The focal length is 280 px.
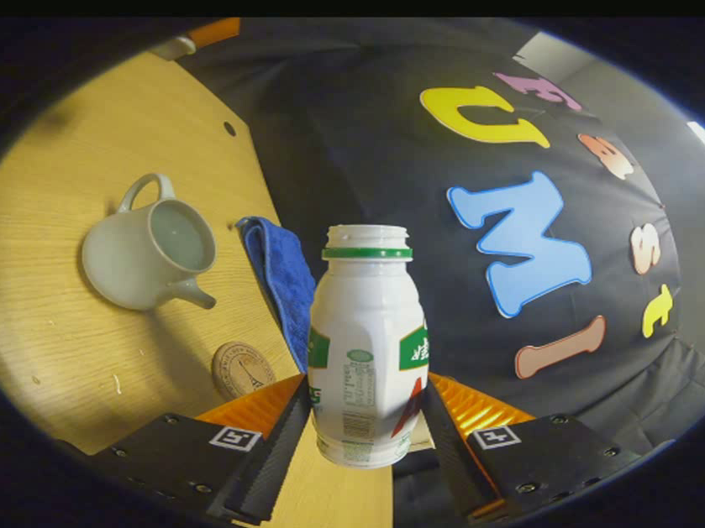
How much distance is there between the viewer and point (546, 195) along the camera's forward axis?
0.543 m

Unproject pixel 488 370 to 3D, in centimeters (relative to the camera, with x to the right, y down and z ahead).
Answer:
(31.3, 26.1, 52.7)

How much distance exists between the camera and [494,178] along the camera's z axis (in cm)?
57.0

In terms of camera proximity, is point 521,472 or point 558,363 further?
point 558,363

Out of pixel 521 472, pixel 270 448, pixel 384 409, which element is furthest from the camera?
pixel 384 409

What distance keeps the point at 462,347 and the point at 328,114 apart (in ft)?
2.460

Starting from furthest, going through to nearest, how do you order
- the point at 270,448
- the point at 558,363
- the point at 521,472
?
the point at 558,363 → the point at 270,448 → the point at 521,472

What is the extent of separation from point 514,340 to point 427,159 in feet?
1.682

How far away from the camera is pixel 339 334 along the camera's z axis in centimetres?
10.4

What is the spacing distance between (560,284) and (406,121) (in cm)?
59.0

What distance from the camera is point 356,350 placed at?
0.334 feet

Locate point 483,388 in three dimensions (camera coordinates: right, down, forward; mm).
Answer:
(309, 312, 525)

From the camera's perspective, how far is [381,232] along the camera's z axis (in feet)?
0.359

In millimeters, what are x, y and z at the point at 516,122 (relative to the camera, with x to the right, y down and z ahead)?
(451, -467, 573)

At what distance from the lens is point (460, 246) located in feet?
1.868

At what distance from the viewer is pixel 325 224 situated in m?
0.650

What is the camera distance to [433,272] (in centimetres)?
57.3

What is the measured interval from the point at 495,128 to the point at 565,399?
819 mm

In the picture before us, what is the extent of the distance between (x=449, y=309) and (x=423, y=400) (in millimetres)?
475

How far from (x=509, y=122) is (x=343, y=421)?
2.753ft

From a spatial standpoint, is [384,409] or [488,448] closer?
[488,448]

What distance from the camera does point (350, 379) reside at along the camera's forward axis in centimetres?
10.3

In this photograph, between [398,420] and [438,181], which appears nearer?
[398,420]
